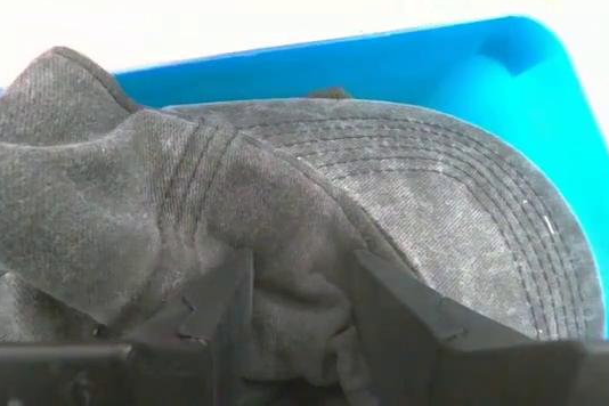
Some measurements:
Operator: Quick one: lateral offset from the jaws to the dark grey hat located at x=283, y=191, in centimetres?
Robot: 0.7 left
